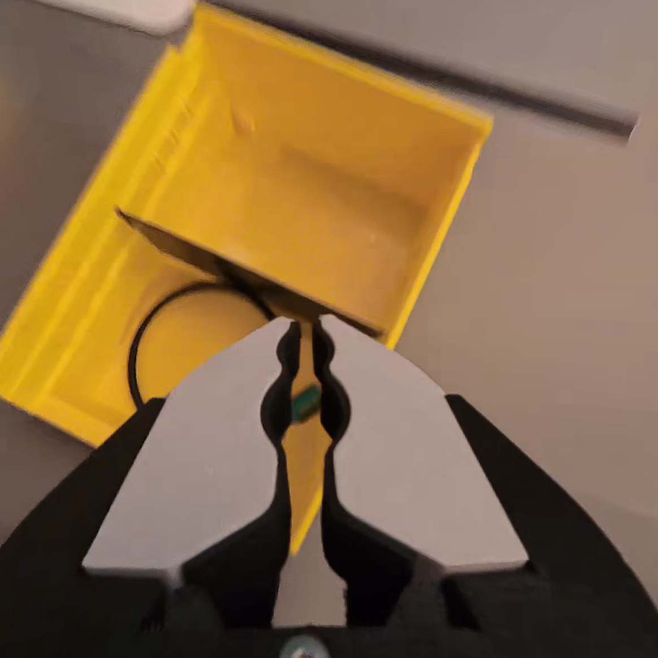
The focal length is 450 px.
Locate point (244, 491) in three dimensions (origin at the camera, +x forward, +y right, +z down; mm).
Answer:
(74, -14, 27)

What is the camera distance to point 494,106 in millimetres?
408

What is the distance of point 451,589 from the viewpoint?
0.06 m

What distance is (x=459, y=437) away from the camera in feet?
0.28

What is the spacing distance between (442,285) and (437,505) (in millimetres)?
319

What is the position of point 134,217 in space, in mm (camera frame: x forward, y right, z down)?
(303, -132, -74)

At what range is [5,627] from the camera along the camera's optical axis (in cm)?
5.4

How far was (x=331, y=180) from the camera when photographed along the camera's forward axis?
39.1 cm

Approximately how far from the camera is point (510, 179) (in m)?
0.39

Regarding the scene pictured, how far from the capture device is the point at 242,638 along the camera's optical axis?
5.2 cm

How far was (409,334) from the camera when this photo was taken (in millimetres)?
368

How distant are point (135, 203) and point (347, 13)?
10.71 inches

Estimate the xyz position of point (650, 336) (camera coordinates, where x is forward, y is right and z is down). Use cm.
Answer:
(36.5, 25.1, 0.7)

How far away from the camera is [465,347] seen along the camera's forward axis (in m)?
0.36
